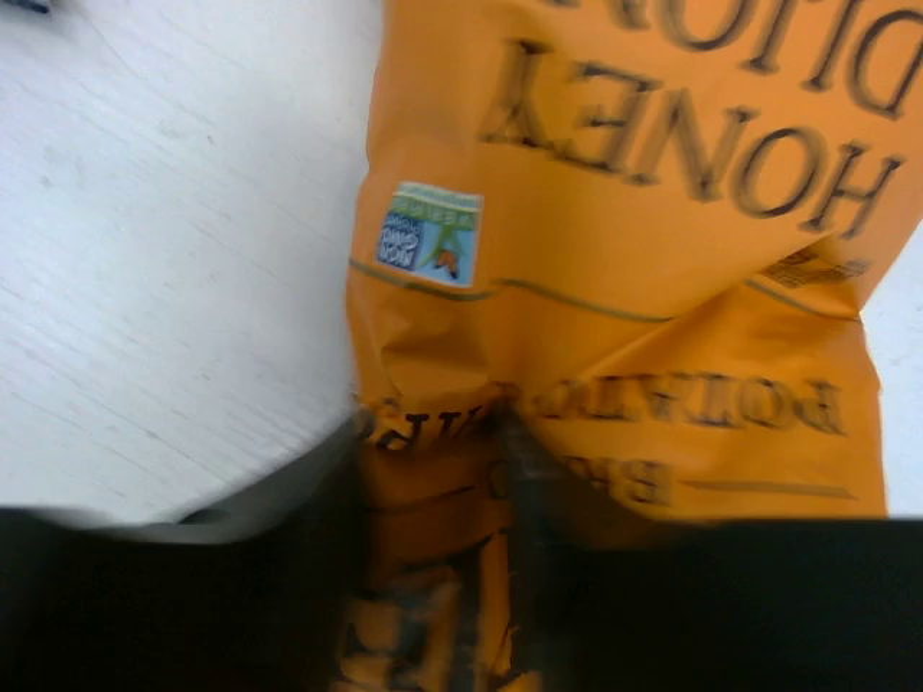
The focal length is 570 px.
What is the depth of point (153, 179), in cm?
15.1
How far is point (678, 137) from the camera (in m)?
0.12
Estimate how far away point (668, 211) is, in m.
0.13
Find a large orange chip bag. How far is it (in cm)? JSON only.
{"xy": [636, 208], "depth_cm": 12.7}
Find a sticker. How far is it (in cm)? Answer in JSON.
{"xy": [427, 238], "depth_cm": 12.6}
